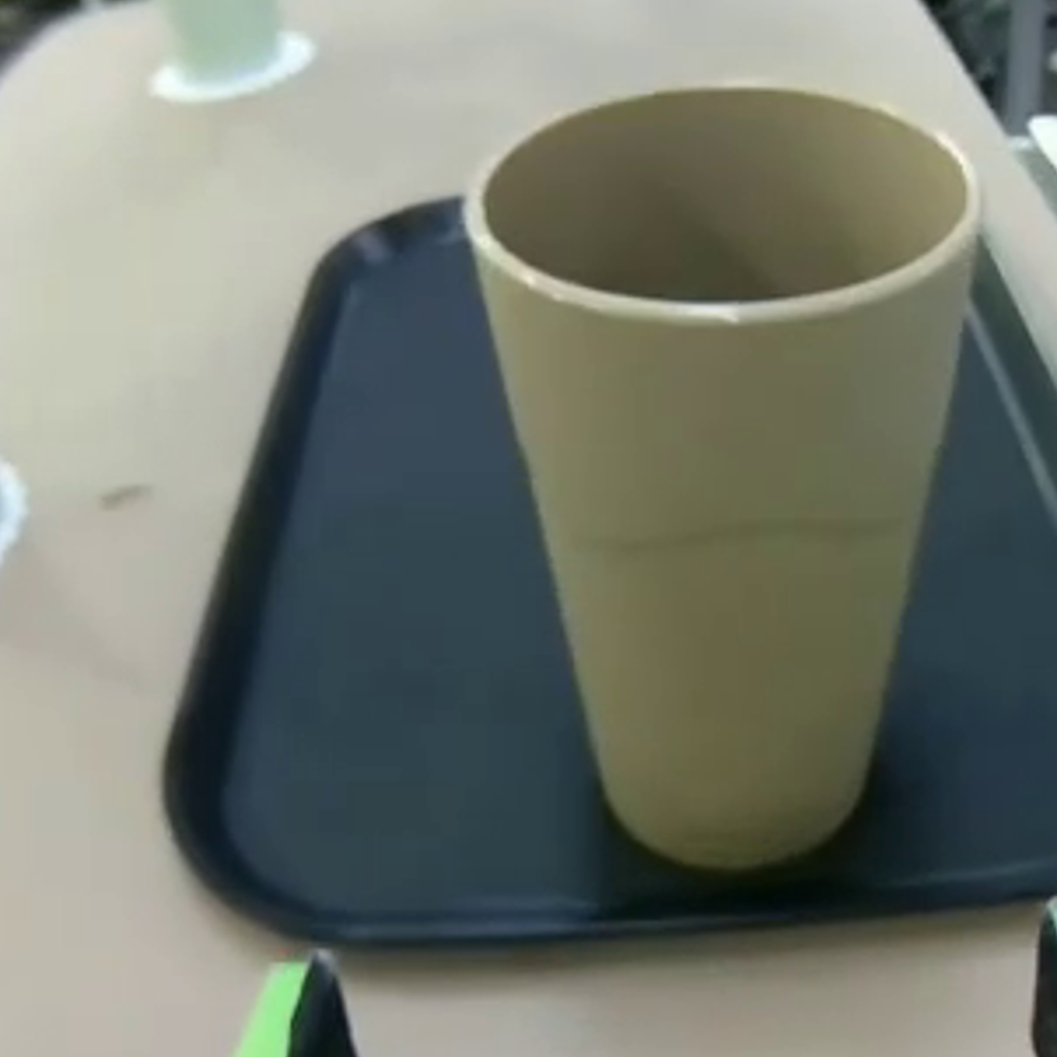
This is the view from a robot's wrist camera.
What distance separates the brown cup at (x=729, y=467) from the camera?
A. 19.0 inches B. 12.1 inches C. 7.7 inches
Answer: C
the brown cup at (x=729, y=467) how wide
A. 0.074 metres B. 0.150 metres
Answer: A
